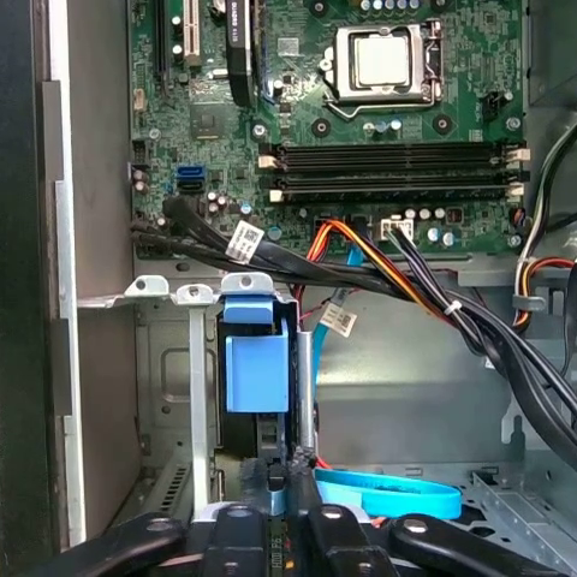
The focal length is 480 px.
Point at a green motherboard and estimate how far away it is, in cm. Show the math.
Pixel: (188, 117)
Edge pixels: (132, 128), (523, 128)
Apparent size = 523 − 132 = 391 px
Actual size ≈ 24.3 cm
Distance from the camera = focal length × actual size / apparent size = 480 × 24.3 / 391 = 29.8 cm
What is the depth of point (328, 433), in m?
0.319
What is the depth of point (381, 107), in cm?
29.1
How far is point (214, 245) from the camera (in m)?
0.240
